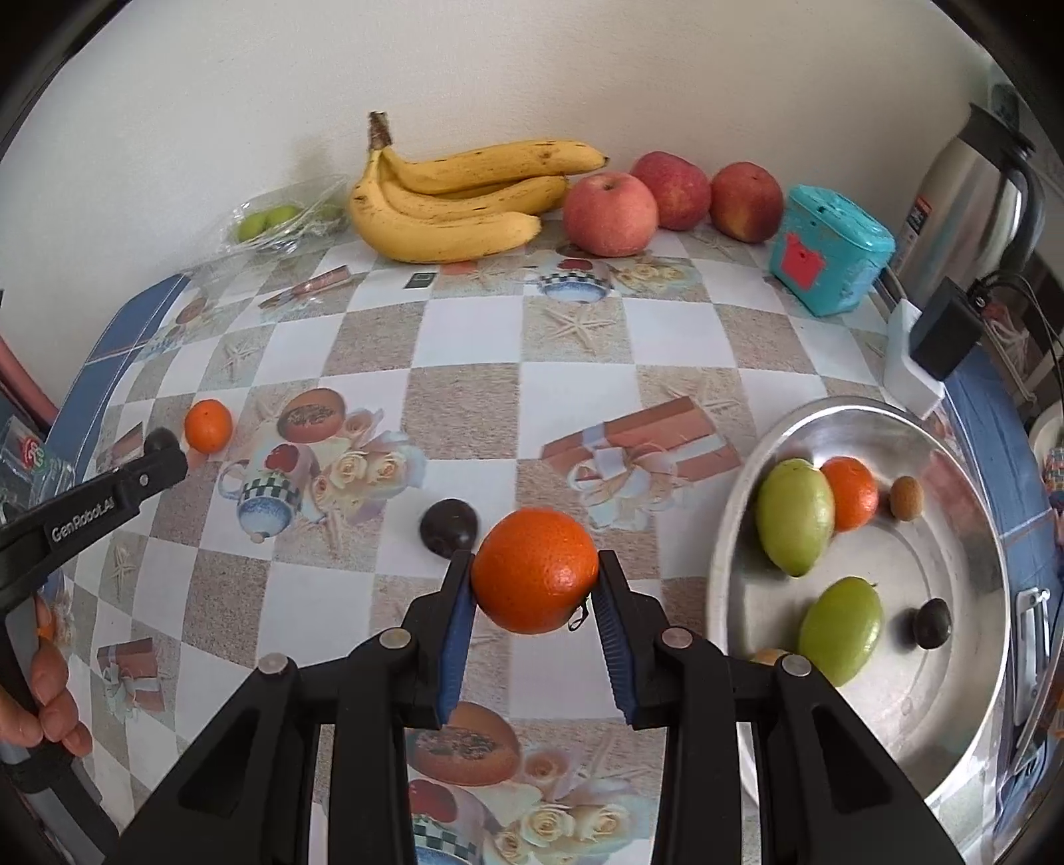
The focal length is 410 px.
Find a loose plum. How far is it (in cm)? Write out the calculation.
Pixel: (449, 527)
Endpoints: (437, 555), (462, 500)
Apparent span = √((462 - 437)² + (555 - 500)²) = 60 px
True span ≈ 2.7 cm
Distance from the camera = focal length · true span / apparent span = 410 · 2.7 / 60 = 18.4 cm
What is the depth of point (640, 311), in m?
0.252
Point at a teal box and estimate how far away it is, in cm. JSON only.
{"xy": [832, 250], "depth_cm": 20.3}
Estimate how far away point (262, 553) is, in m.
0.187
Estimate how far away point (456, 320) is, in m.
0.255
